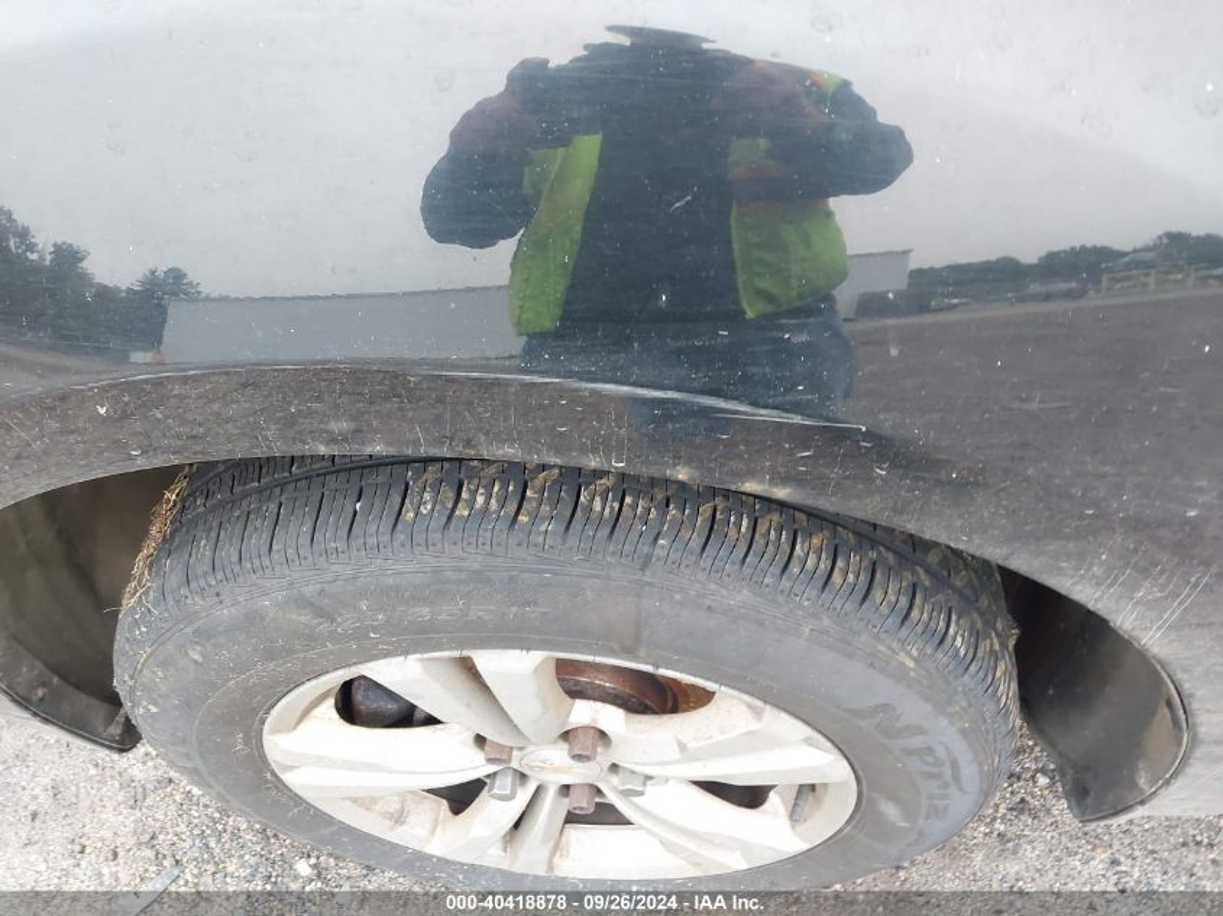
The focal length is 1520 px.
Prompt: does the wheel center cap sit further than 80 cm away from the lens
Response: Yes

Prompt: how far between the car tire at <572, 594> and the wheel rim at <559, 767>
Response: I get 29 cm.

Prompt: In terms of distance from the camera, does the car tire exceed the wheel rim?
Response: No

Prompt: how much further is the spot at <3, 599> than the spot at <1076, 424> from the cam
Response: The spot at <3, 599> sits 34 cm further back.

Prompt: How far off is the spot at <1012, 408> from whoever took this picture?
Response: It's 88 cm away.

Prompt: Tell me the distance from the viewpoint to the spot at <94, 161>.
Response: The camera is 87 cm from the spot at <94, 161>.

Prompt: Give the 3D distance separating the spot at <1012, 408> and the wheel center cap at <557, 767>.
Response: Looks like 54 cm.

